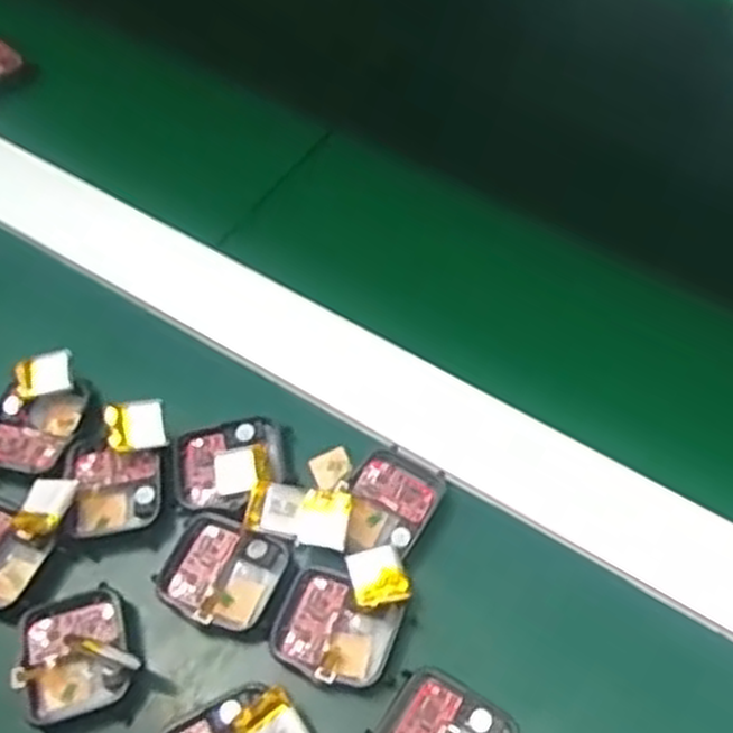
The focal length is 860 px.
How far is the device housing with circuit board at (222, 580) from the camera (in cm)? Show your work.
Edges: (244, 527), (193, 623)
Actual span ≈ 4.0 cm
Span in pixels = sqrt((244 - 193)^2 + (623 - 527)^2) = 109 px
Depth = focal length * actual span / span in pixels = 860 * 4.0 / 109 = 31.6 cm
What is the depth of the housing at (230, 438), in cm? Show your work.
Edges: (174, 467), (286, 467)
Actual span ≈ 4.4 cm
Span in pixels = 286 - 174 = 112 px
Depth = focal length * actual span / span in pixels = 860 * 4.4 / 112 = 33.8 cm
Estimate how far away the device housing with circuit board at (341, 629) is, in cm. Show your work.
Edges: (281, 606), (389, 658)
Actual span ≈ 4.3 cm
Span in pixels = sqrt((389 - 281)^2 + (658 - 606)^2) = 120 px
Depth = focal length * actual span / span in pixels = 860 * 4.3 / 120 = 30.8 cm
